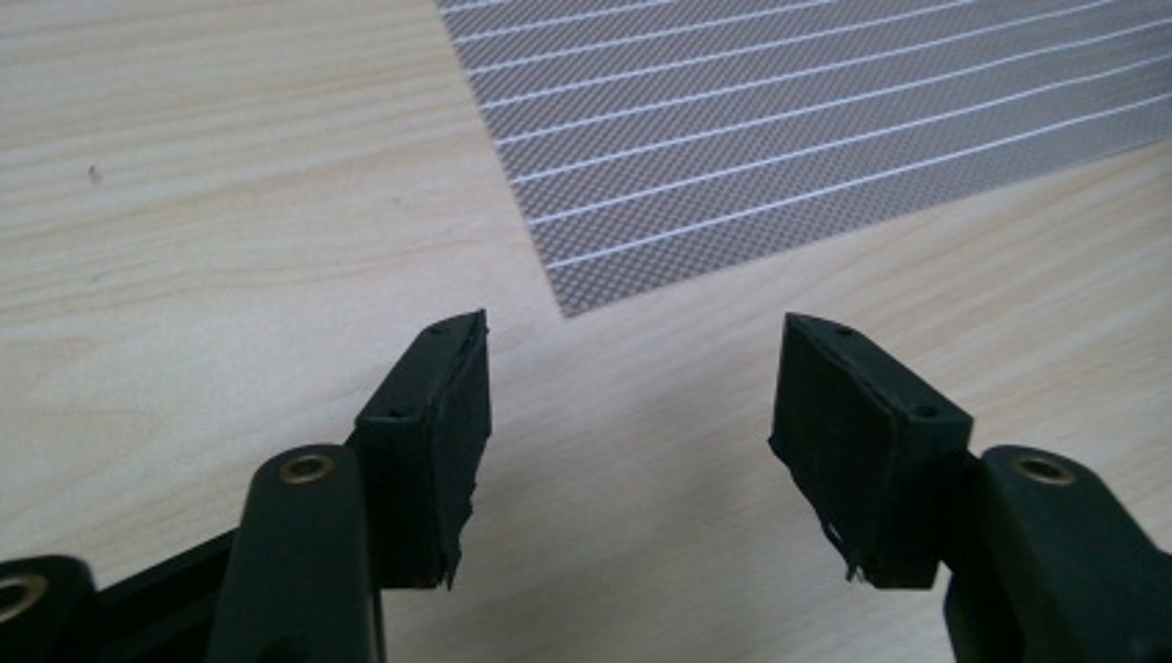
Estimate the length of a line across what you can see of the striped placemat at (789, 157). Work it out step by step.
True span: about 15.8 cm
Edge pixels: (501, 157), (1101, 157)
Apparent span = 1101 - 501 = 600 px
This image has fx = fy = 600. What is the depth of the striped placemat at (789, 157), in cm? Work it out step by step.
Distance from the camera = focal length * true span / apparent span = 600 * 15.8 / 600 = 15.8 cm
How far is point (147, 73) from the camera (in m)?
0.152
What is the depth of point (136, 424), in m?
0.114
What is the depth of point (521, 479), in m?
0.113
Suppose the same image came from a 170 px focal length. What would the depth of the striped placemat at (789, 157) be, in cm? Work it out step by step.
Distance from the camera = focal length * true span / apparent span = 170 * 15.8 / 600 = 4.5 cm
